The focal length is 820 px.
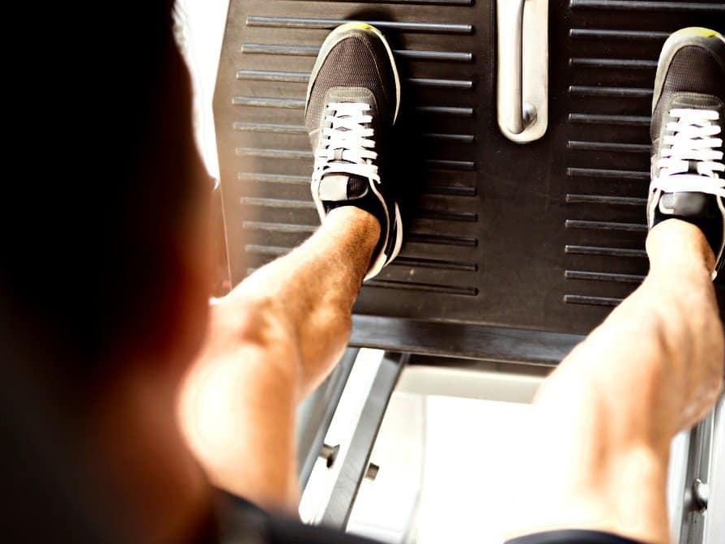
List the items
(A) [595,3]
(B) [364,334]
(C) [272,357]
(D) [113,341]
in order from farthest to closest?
(B) [364,334] → (A) [595,3] → (C) [272,357] → (D) [113,341]

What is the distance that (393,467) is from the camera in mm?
1521

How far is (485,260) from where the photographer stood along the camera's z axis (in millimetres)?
1268

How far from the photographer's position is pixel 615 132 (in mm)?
1170

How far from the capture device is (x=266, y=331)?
0.85 metres

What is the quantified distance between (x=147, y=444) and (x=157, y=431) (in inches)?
0.5

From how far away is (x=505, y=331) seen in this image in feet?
4.28

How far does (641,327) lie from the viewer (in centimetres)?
86

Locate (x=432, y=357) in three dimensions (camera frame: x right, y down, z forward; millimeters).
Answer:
(125, 152, 1460)

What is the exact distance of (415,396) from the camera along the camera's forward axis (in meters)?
1.49

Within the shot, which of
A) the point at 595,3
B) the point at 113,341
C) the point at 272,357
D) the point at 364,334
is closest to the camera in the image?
the point at 113,341

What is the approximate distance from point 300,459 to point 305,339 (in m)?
0.40

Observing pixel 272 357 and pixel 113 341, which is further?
pixel 272 357

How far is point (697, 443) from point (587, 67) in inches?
22.4

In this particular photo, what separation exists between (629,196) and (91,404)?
3.09 feet

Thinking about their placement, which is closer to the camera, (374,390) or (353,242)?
(353,242)

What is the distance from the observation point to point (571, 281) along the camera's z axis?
1242 mm

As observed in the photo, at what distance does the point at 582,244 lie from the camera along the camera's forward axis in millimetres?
1223

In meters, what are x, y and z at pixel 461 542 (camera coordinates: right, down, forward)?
(0.17, 0.47, 1.42)

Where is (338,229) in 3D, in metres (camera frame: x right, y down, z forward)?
(-0.03, -0.06, 1.14)

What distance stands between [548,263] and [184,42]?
33.2 inches

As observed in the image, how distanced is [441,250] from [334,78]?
307mm

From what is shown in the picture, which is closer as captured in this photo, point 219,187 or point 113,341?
point 113,341
